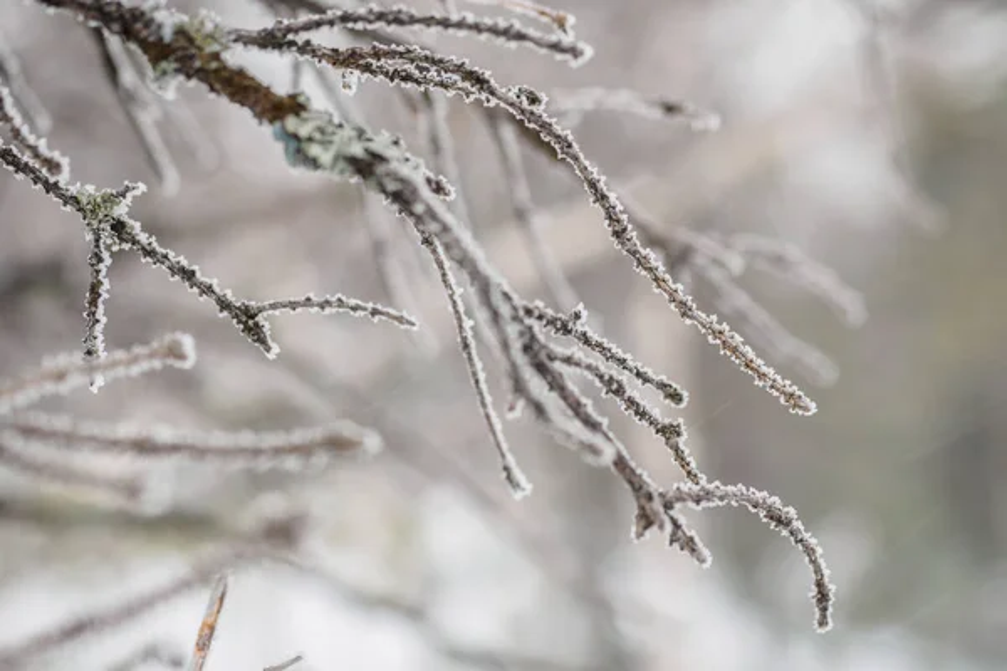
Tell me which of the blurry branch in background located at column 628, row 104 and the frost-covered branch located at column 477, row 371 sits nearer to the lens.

the frost-covered branch

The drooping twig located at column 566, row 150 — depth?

approximately 31.8 centimetres

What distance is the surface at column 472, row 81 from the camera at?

approximately 31.7 centimetres

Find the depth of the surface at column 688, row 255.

approximately 50.8 centimetres

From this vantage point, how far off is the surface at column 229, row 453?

approximately 36.4 centimetres

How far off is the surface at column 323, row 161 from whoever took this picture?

approximately 30.8 centimetres

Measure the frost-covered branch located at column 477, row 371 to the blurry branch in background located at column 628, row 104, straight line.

approximately 19.4 centimetres

